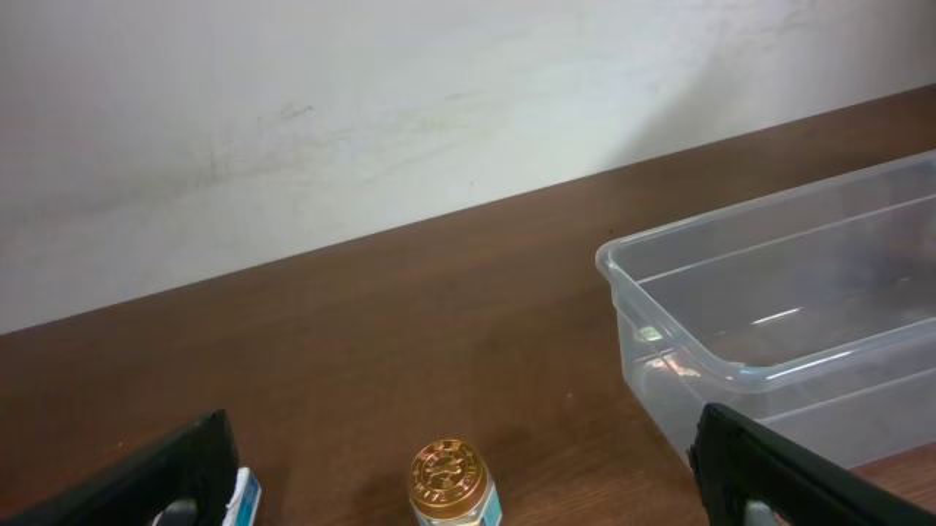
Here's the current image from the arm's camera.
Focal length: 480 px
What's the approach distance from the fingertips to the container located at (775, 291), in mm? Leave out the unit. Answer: 225
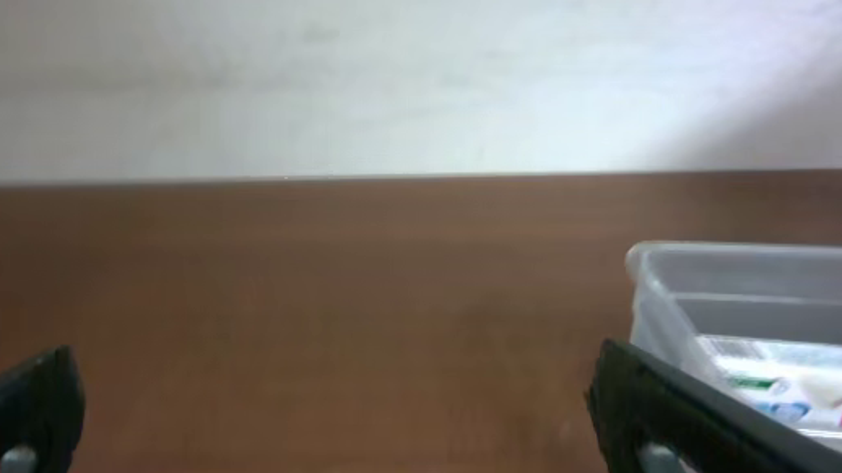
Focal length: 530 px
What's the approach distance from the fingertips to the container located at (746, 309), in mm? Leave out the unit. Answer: 161
